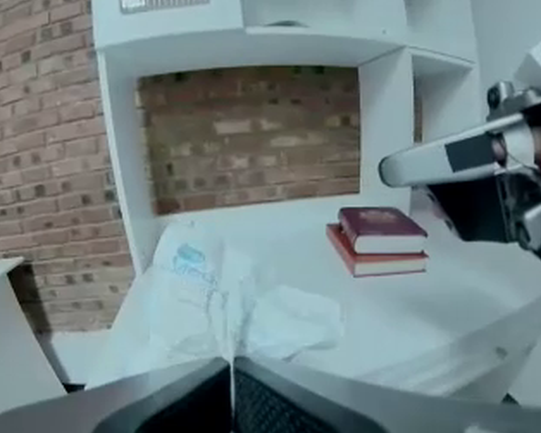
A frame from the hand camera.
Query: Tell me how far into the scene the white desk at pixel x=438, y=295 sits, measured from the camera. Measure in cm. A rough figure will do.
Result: 45 cm
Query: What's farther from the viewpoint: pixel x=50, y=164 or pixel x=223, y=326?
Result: pixel x=50, y=164
